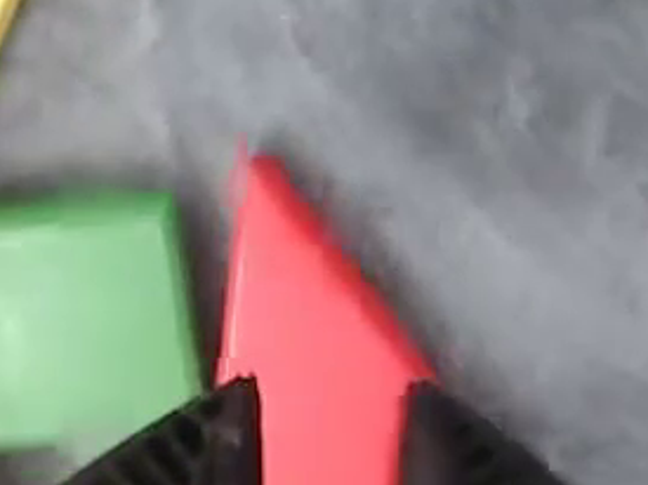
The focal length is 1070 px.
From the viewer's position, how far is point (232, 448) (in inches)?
4.51

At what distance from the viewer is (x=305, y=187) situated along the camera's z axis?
0.495 ft

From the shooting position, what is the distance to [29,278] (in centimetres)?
14.9

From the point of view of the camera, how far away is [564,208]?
151 mm

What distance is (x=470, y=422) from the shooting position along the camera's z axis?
0.117 metres

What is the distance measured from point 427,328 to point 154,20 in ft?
0.194

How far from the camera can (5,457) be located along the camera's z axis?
0.169m

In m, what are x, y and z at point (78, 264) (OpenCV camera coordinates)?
(-0.034, 0.003, 0.149)

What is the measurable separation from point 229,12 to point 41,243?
41 mm

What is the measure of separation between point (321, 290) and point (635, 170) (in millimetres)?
46

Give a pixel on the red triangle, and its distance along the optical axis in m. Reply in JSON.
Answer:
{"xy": [302, 351], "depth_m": 0.153}

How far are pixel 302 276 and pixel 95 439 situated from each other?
0.151ft

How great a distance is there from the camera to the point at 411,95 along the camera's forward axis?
0.477 ft

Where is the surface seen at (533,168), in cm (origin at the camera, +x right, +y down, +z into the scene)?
(2.9, -1.0, 14.9)

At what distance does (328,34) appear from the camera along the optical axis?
0.143m
